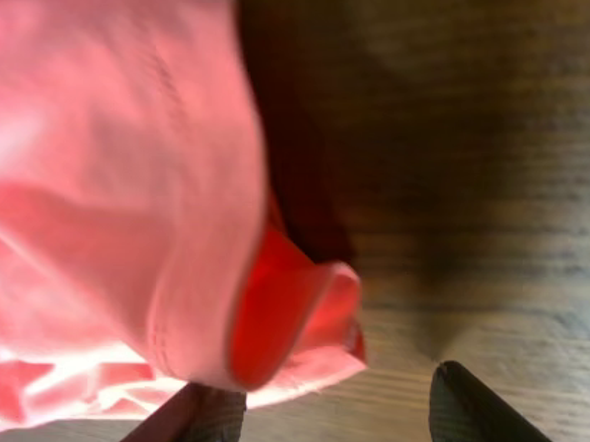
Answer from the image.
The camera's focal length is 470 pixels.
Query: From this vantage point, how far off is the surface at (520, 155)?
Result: 77 mm.
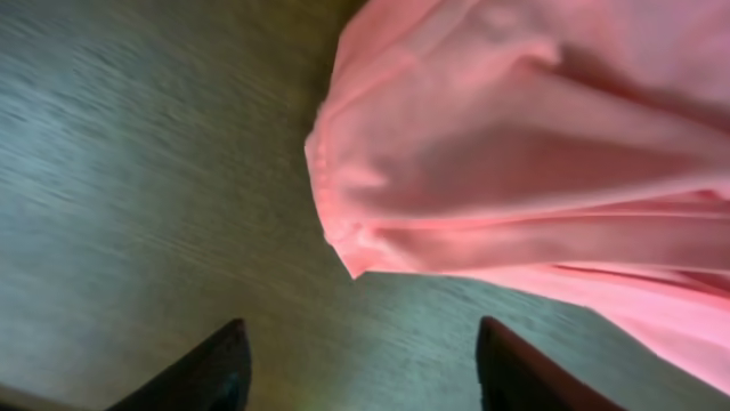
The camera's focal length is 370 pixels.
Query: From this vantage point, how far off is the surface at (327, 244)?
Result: 143 mm.
